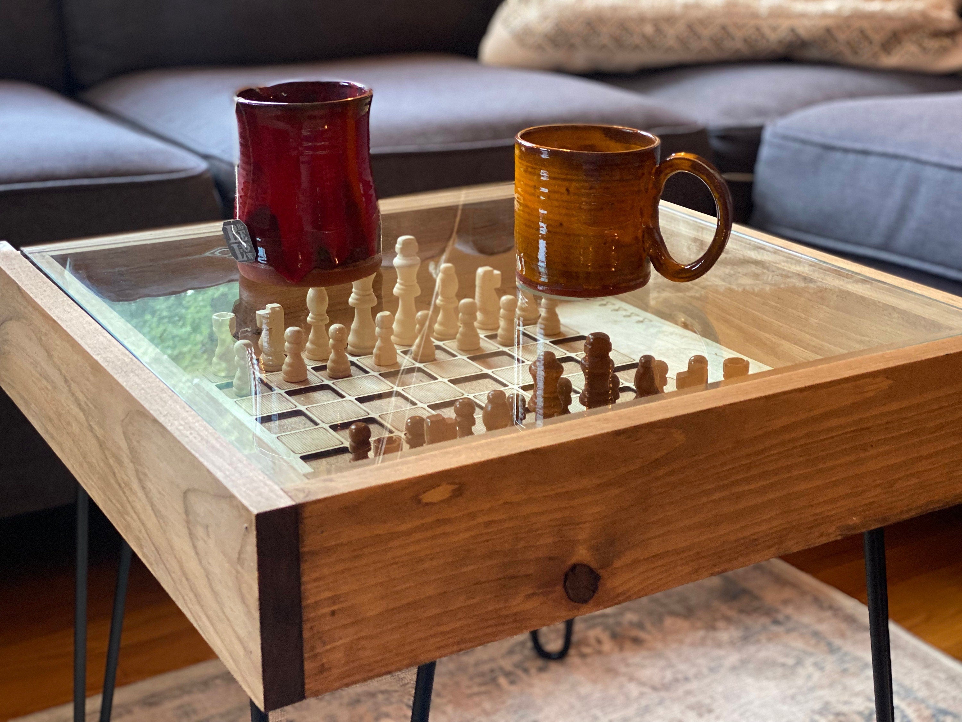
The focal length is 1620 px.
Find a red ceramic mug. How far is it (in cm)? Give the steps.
Location: (308, 183)
Endpoints: (298, 81), (316, 285)
Size in the image = sqrt((316 - 298)^2 + (285 - 81)^2) = 205 px
Real size: about 12.5 cm
Distance from the camera = focal length * real size / size in the image = 1620 * 12.5 / 205 = 98.8 cm
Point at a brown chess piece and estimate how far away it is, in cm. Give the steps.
Location: (596, 372)
Endpoints: (596, 406), (598, 331)
Size in the image = sqrt((598 - 596)^2 + (406 - 331)^2) = 75 px
Real size: about 4.2 cm
Distance from the camera = focal length * real size / size in the image = 1620 * 4.2 / 75 = 90.7 cm
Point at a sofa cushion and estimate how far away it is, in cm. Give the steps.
Location: (405, 112)
Endpoints: (88, 97), (694, 121)
Size in the image = sqrt((694 - 88)^2 + (121 - 97)^2) = 606 px
Real size: about 64.5 cm
Distance from the camera = focal length * real size / size in the image = 1620 * 64.5 / 606 = 172.4 cm
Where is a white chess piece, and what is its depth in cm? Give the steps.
Location: (406, 290)
Endpoints: (404, 345), (407, 236)
Size in the image = sqrt((407 - 404)^2 + (345 - 236)^2) = 109 px
Real size: about 6.9 cm
Distance from the camera = focal length * real size / size in the image = 1620 * 6.9 / 109 = 102.6 cm
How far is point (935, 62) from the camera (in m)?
2.06
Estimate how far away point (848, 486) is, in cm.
88.2
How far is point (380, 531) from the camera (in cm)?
75.7
